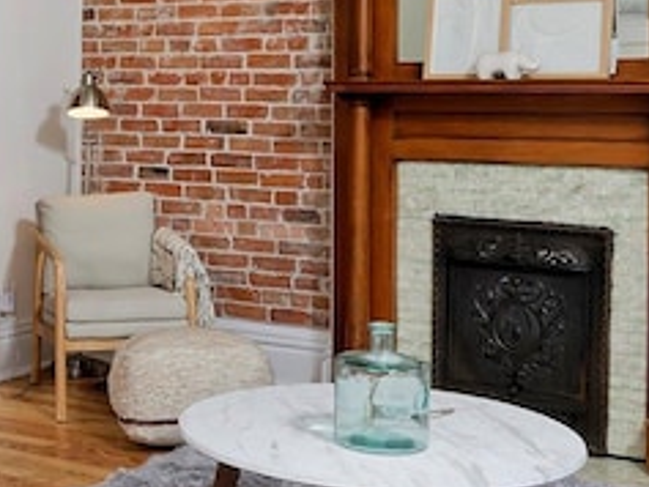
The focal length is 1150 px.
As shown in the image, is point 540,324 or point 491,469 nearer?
point 491,469

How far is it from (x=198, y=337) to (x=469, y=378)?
0.98 meters

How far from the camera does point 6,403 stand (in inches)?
183

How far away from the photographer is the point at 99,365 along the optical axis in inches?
200

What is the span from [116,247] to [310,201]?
32.1 inches

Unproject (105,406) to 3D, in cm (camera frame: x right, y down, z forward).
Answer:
(-84, 62, 455)

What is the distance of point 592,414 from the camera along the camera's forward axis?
3934 mm

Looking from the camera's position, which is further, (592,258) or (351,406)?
(592,258)

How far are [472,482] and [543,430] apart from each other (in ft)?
1.38

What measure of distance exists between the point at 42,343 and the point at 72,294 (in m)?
0.57

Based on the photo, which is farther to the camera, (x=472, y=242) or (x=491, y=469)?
(x=472, y=242)

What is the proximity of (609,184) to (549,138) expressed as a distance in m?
0.27

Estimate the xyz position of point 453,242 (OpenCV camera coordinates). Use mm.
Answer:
(469, -8, 4199)

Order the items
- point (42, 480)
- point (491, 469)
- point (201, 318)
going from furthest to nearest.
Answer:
point (201, 318) > point (42, 480) > point (491, 469)

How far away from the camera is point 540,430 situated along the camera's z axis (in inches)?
109

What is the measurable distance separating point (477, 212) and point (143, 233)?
146 centimetres

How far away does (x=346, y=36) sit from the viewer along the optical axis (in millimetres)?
4275

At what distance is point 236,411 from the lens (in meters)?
2.90

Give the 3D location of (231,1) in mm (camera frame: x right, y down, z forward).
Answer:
(-390, -1014, 4762)

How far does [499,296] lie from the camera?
4.09 m

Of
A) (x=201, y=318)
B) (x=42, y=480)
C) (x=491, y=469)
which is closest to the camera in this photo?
(x=491, y=469)

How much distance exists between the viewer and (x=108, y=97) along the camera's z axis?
5.12 metres

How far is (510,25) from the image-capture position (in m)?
3.96
